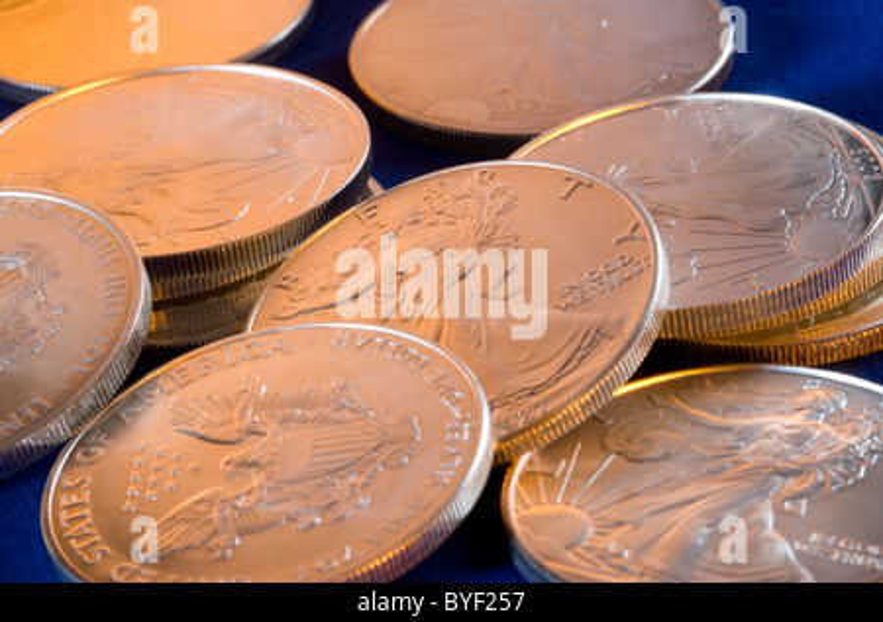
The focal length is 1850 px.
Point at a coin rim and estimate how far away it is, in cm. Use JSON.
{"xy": [389, 556], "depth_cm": 16.2}
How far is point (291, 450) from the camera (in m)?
0.174
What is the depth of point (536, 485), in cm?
17.4
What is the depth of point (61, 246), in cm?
20.1
